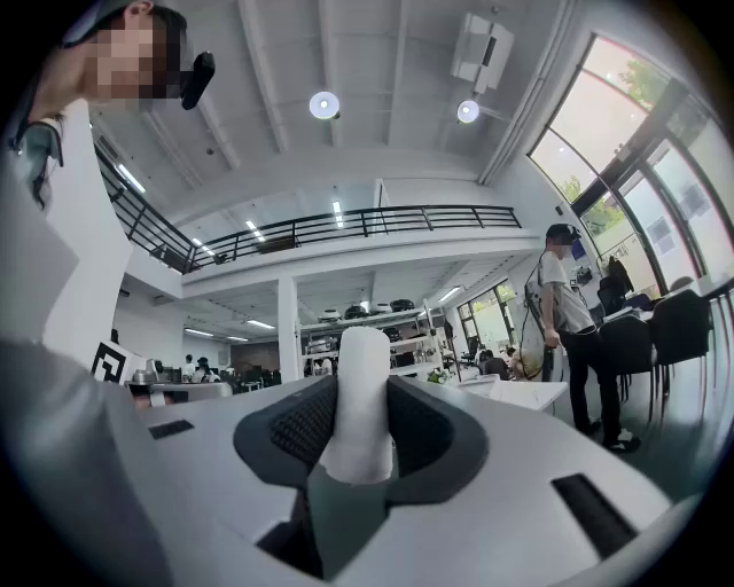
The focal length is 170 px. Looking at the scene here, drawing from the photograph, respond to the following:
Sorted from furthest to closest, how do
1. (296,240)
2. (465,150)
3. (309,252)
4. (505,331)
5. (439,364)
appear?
1. (505,331)
2. (465,150)
3. (296,240)
4. (309,252)
5. (439,364)

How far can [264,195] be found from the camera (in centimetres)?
353.9

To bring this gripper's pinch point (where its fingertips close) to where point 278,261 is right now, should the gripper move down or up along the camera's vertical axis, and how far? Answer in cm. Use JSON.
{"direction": "up", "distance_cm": 51.3}

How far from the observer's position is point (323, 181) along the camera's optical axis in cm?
363.7

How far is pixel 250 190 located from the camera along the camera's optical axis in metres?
3.501

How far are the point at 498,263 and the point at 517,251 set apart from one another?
1.157 meters

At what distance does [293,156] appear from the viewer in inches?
148.98

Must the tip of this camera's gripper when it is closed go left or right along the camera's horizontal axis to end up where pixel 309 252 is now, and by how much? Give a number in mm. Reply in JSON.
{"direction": "left", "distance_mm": 879}

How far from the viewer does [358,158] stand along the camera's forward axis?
149.17 inches

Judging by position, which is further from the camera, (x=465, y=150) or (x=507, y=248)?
(x=465, y=150)

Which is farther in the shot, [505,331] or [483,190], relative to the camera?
[505,331]

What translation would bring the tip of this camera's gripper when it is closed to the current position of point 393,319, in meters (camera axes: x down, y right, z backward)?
(0.433, 0.487, -2.761)

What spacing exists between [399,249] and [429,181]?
8.453ft

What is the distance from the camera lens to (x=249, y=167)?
3.709 meters

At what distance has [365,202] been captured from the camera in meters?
5.694

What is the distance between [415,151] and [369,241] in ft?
11.439

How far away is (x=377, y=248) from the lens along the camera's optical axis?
272.2 centimetres

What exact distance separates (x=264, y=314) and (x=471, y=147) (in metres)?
7.689

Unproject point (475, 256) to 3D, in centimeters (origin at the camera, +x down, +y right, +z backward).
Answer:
(-62.8, 201.1, -282.8)

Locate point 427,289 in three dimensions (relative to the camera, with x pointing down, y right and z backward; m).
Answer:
(-0.030, 1.781, -4.826)

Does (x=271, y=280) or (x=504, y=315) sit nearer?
(x=271, y=280)

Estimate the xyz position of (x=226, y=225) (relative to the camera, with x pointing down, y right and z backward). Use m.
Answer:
(-2.456, -5.220, -5.254)

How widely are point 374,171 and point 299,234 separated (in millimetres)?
2439

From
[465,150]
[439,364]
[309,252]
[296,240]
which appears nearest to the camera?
[439,364]

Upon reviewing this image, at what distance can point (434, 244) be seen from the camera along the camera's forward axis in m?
2.769

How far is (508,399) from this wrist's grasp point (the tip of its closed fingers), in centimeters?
90.5

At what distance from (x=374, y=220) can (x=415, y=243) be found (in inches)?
43.43
